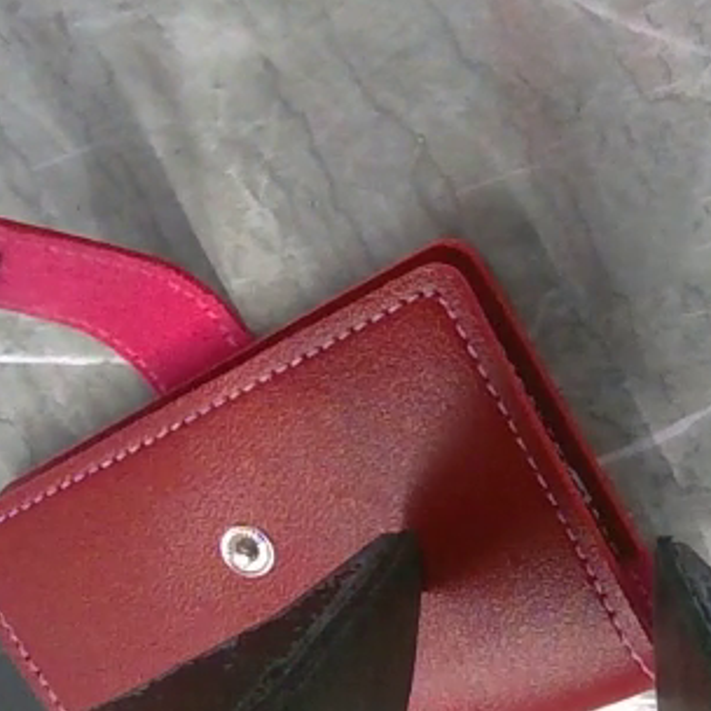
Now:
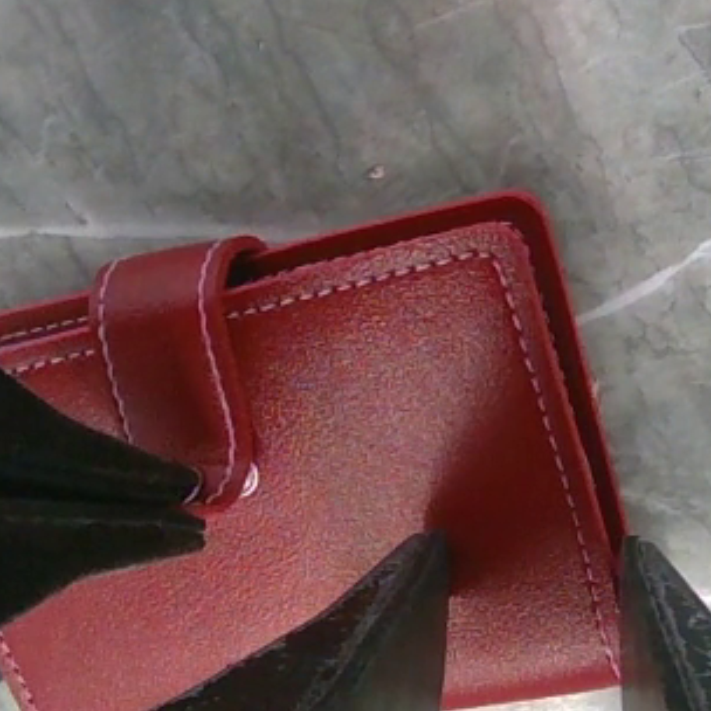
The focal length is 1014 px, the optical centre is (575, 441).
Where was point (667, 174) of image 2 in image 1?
[693, 329]
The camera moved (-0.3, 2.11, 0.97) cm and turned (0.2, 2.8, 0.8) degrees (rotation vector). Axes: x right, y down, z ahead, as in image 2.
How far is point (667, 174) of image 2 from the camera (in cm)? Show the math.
Match in image 1: (693, 329)
Lens distortion: small
With the camera's turn undone = (693, 329) rotated by (-0.2, -2.8, -0.8) degrees = (641, 332)
Disparity in y = 332 - 174 = 158 px
Pixels from centre = 332 - 441 = -109 px
Depth = (focal length · move down - pixels from centre · move ahead) / disparity = (1014 · 2.11 - (-109) · 0.97) / 158 = (2139.54 - (-105.73)) / 158 = 2245.27 / 158 = 14.2 cm
